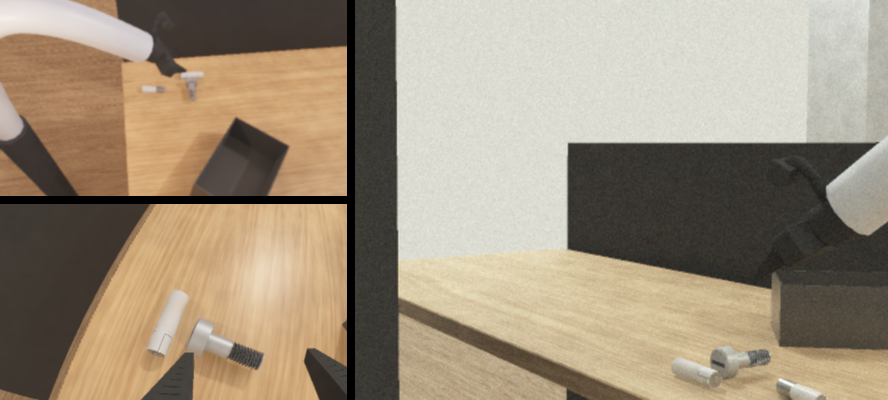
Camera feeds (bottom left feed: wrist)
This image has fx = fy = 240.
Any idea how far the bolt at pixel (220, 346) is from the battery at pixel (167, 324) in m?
About 0.056 m
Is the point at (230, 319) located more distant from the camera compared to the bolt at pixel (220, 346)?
Yes
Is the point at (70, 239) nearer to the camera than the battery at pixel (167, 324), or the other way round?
The battery at pixel (167, 324)
